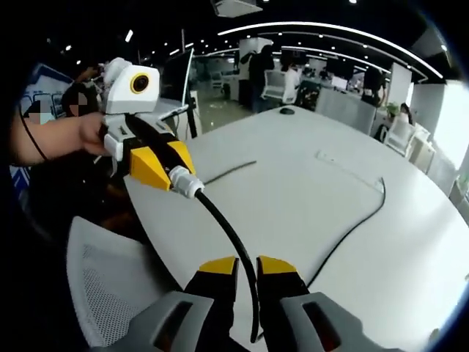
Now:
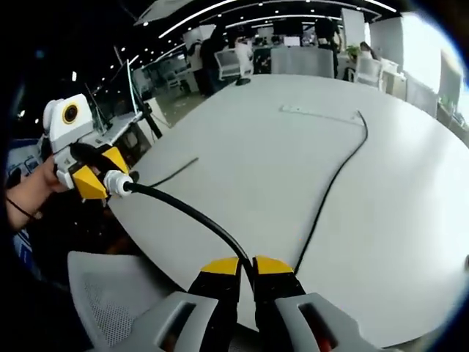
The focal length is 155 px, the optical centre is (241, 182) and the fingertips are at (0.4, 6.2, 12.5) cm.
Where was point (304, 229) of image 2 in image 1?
[312, 267]
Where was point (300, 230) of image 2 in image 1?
[309, 266]
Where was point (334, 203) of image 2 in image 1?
[341, 255]
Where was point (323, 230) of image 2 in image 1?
[327, 273]
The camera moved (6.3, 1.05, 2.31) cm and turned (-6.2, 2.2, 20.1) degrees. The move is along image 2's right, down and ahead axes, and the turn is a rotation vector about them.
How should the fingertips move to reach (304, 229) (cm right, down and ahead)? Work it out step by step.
Same point in image 1: (312, 267)
Lens distortion: too large to triangulate
Depth by eye ≈ 23.5 cm
Right of the camera ≈ 10.4 cm
Down from the camera ≈ 7.9 cm
From the fingertips = (right, down, depth) - fingertips = (10.4, 7.9, 23.5) - (0.4, 6.2, 12.5) = (10.0, 1.7, 11.0) cm
If I closed now, would that point be between the fingertips? no
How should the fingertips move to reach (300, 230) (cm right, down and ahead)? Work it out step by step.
Same point in image 1: (309, 266)
Lens distortion: too large to triangulate
Depth by eye ≈ 23.6 cm
Right of the camera ≈ 9.8 cm
Down from the camera ≈ 8.0 cm
From the fingertips = (right, down, depth) - fingertips = (9.8, 8.0, 23.6) - (0.4, 6.2, 12.5) = (9.4, 1.8, 11.1) cm
If I closed now, would that point be between the fingertips? no
